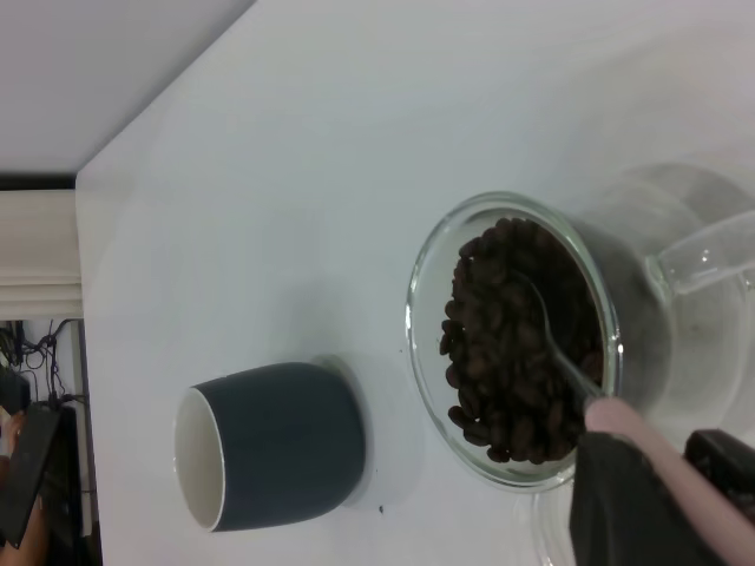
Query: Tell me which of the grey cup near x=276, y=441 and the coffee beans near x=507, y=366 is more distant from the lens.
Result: The grey cup sits farther back.
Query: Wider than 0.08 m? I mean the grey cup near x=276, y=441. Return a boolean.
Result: true
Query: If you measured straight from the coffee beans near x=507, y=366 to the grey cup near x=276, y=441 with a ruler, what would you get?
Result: Around 19.3 cm.
